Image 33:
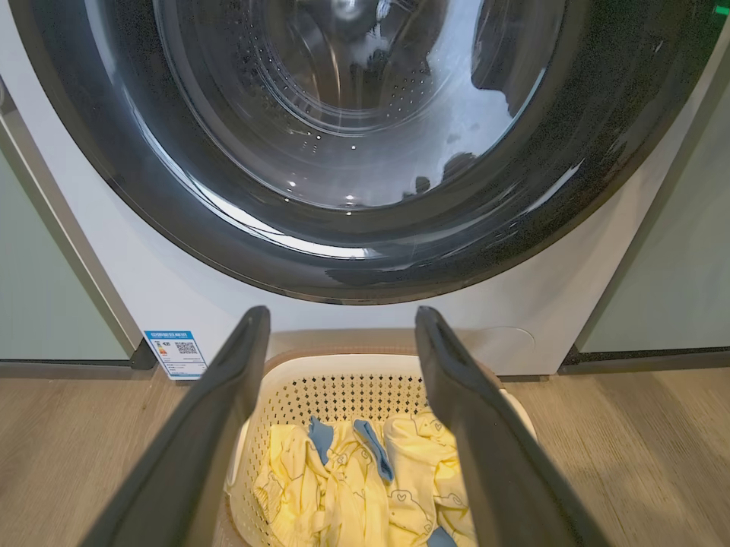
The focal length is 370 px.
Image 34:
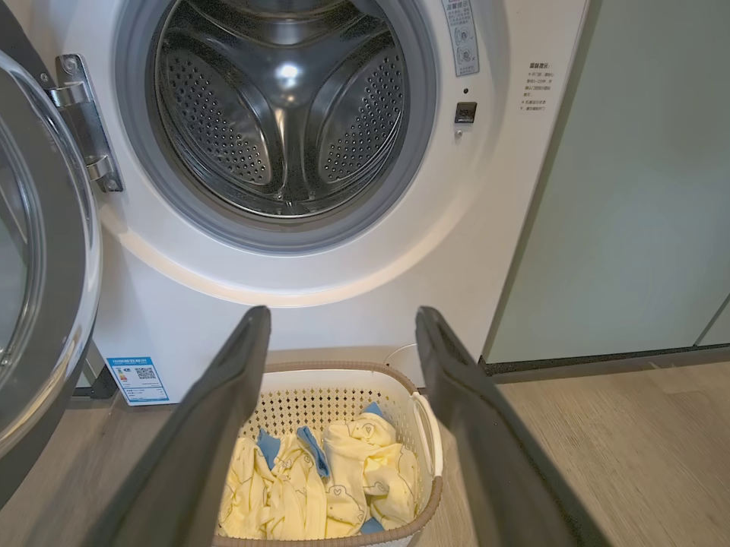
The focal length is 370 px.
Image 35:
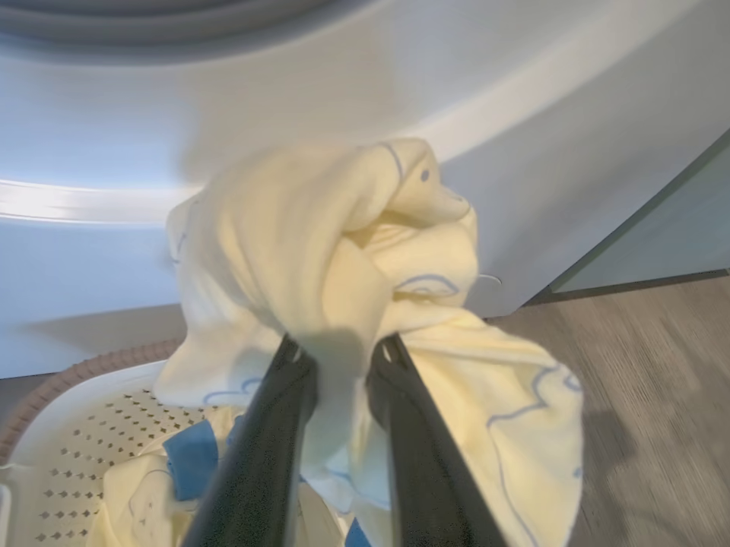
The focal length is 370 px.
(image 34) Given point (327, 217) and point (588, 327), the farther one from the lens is point (588, 327).
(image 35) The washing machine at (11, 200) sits 16.4 cm from the camera.
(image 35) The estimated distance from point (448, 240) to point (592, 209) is 21.0 cm.
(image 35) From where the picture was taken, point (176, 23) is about 12.8 cm away.
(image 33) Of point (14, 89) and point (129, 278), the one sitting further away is point (129, 278).
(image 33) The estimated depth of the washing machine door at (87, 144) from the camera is 29.1 cm.
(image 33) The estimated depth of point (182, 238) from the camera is 35.5 cm.
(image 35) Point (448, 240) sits 10.1 cm from the camera.
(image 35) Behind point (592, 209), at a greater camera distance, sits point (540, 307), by 23.8 cm.
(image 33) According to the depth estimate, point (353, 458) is 45.6 cm from the camera.
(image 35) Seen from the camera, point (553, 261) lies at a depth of 32.5 cm.
